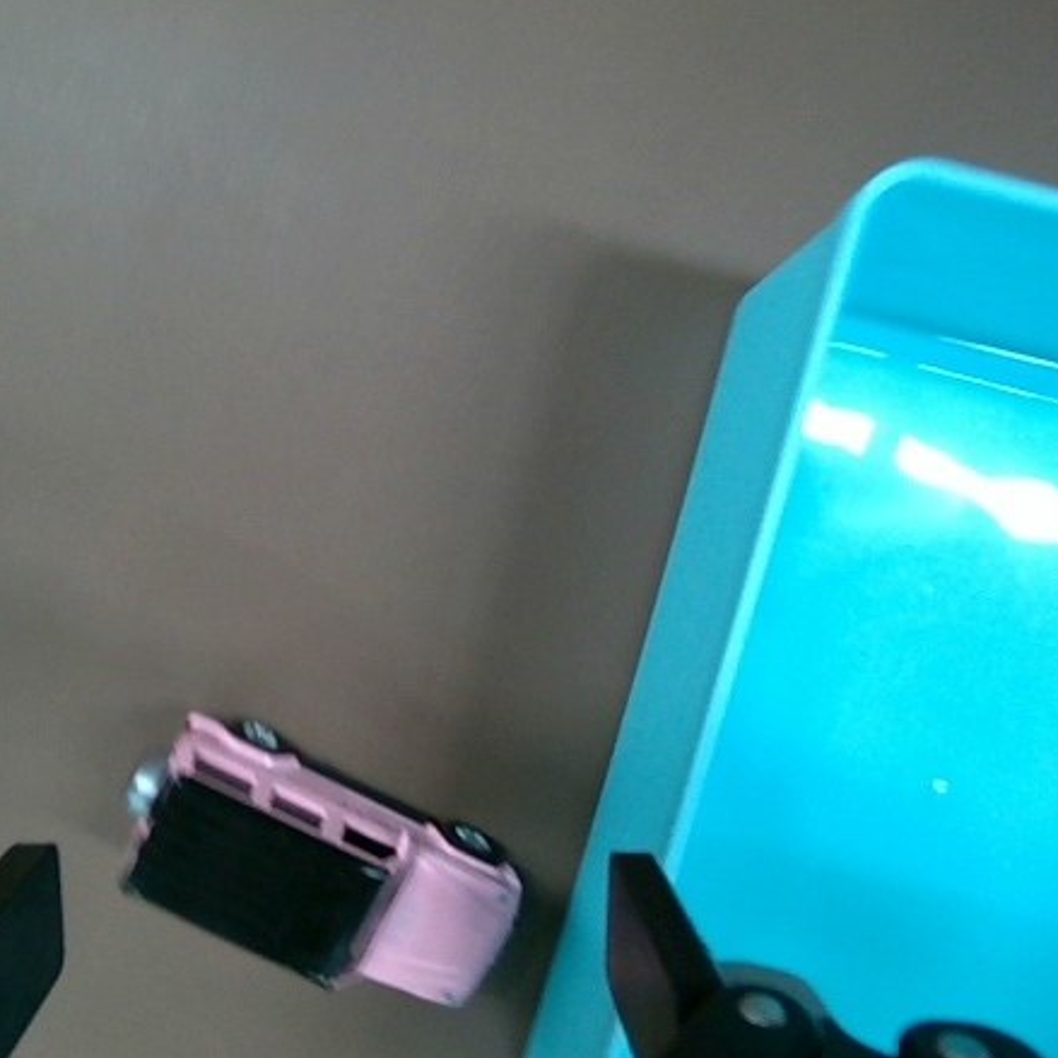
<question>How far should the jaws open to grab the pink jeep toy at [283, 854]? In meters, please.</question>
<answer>0.059</answer>
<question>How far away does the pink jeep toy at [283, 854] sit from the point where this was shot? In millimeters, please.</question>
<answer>284</answer>
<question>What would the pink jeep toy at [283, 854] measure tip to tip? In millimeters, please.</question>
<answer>130</answer>
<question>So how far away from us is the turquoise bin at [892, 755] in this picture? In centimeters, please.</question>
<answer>31.6</answer>
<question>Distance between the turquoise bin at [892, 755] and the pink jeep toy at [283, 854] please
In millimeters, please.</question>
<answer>208</answer>
